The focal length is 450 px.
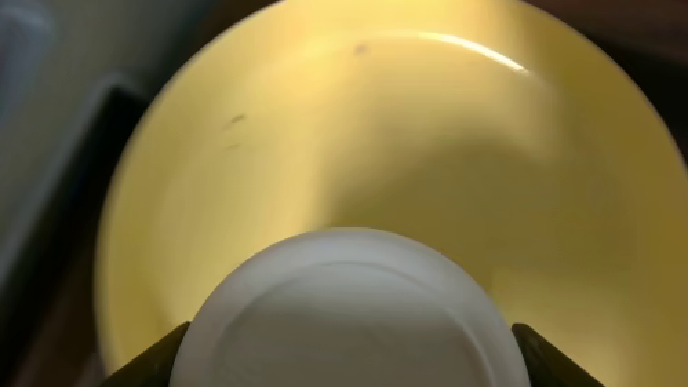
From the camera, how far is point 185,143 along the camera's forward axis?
0.530 feet

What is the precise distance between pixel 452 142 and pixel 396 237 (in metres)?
0.093

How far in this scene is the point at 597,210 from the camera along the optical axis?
0.144 meters

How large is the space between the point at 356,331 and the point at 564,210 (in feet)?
0.355

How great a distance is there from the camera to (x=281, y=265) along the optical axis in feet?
0.238

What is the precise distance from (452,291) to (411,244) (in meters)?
0.010

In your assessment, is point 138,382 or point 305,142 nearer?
point 138,382

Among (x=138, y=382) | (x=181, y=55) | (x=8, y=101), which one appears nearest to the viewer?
(x=138, y=382)

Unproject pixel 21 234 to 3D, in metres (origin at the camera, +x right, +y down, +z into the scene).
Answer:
(-0.102, 0.013, 0.141)

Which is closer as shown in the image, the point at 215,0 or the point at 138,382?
the point at 138,382

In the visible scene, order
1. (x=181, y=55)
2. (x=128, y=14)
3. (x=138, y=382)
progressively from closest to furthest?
1. (x=138, y=382)
2. (x=128, y=14)
3. (x=181, y=55)

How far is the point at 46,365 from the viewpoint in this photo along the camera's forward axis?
15.7 cm

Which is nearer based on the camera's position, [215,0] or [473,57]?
[473,57]

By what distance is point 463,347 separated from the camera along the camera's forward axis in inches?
2.69

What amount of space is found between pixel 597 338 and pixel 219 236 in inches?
5.11

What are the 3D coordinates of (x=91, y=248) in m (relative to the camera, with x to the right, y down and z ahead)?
(-0.091, 0.020, 0.161)

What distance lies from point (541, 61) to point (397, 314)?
117 mm

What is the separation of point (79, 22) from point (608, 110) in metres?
0.166

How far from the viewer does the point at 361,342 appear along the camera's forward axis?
0.069 meters

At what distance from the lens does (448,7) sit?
0.509 ft

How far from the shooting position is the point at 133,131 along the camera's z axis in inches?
6.59

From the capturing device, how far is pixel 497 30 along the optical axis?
153 millimetres

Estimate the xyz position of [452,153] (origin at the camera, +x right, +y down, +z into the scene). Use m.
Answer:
(0.039, -0.014, 0.159)
